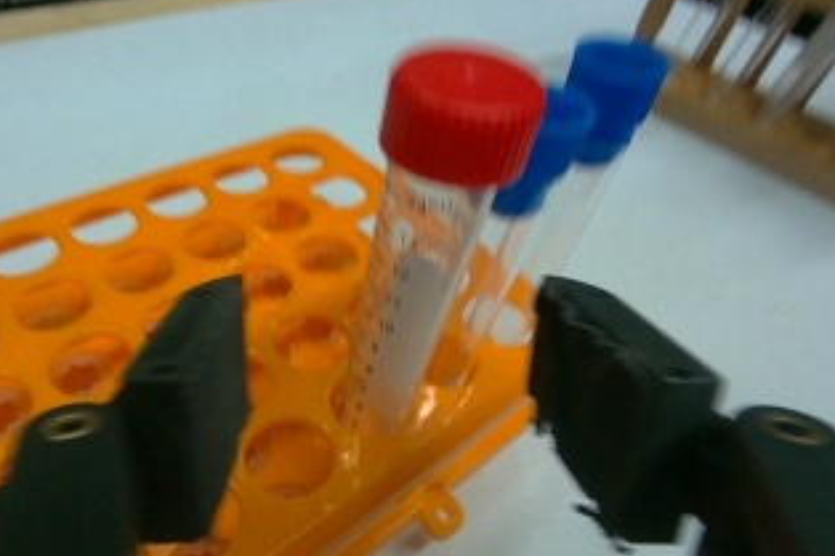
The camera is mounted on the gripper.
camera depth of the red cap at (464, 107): 7 cm
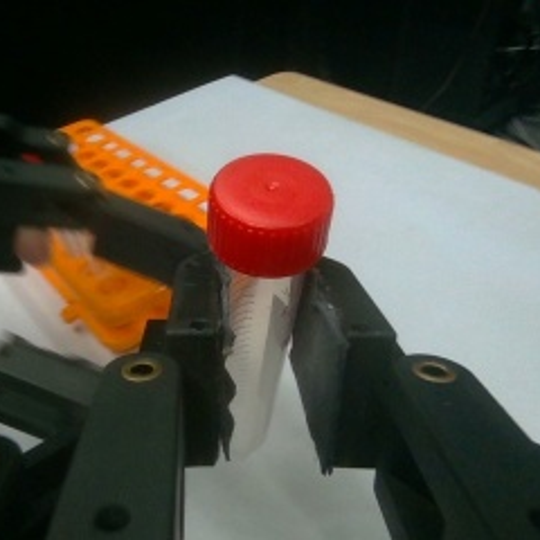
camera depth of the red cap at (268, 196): 7 cm
